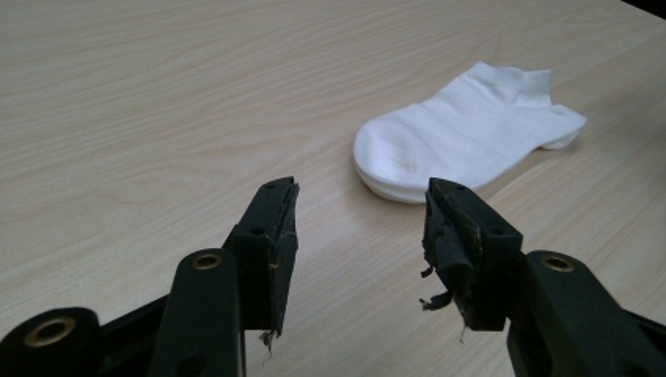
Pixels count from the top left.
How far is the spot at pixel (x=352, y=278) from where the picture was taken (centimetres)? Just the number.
17.0
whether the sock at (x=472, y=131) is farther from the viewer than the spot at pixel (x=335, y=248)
yep
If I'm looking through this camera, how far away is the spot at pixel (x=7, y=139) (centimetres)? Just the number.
20.0
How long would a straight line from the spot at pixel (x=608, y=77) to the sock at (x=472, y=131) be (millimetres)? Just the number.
196
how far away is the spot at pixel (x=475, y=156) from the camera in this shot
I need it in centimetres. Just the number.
22.2
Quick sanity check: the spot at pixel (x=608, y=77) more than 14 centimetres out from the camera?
yep
